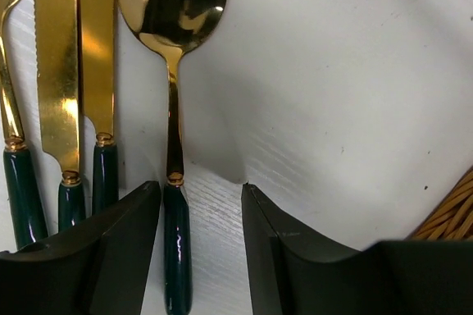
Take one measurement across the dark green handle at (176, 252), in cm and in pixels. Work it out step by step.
True span ≈ 1.3 cm
Opposite edges: (164, 252), (190, 252)
Apparent span = 190 − 164 = 26 px
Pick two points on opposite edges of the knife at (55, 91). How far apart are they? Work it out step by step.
True span ≈ 1.6 cm
Opposite edges: (38, 92), (78, 90)
Apparent span = √((78 − 38)² + (92 − 90)²) = 40 px
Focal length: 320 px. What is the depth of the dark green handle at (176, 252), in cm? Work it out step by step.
Depth = focal length × true span ÷ apparent span = 320 × 1.3 ÷ 26 = 16.0 cm
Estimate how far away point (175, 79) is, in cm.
13.1
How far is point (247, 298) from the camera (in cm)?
18.6
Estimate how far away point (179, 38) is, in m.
0.125
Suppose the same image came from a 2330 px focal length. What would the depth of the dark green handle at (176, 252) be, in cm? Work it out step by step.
Depth = focal length × true span ÷ apparent span = 2330 × 1.3 ÷ 26 = 116.5 cm
